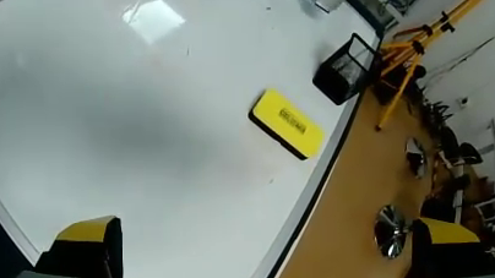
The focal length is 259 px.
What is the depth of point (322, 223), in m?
1.263
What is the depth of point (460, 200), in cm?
181.8
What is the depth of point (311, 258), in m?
1.143
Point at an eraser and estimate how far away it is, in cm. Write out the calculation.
Location: (287, 123)
Opposite edges: (256, 99), (319, 150)
Size in pixels = √((319 - 256)² + (150 - 99)²) = 81 px
True size ≈ 11.6 cm
Depth = focal length × true size / size in pixels = 259 × 11.6 / 81 = 37.1 cm
